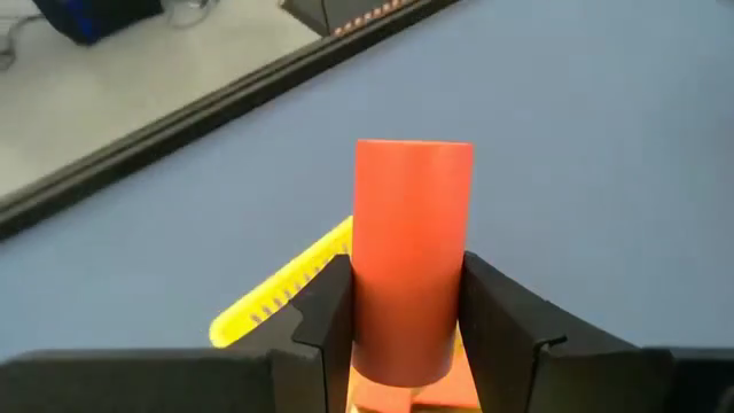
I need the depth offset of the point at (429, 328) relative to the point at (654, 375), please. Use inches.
2.0 inches
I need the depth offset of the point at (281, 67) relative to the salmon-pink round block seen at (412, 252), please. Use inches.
11.5 inches
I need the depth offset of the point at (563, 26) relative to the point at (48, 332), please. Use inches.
7.3 inches
